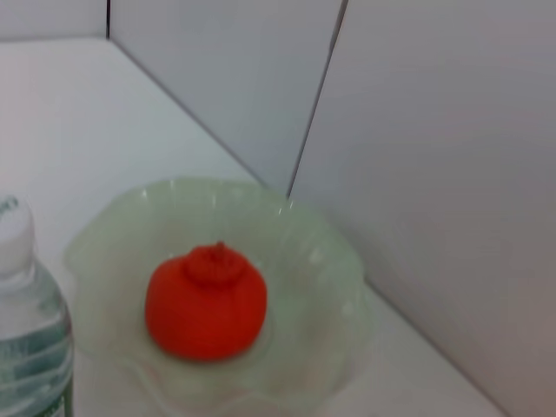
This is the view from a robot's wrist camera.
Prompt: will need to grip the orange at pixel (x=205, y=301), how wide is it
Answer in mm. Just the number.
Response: 84

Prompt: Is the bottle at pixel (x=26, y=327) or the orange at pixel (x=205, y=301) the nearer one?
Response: bottle

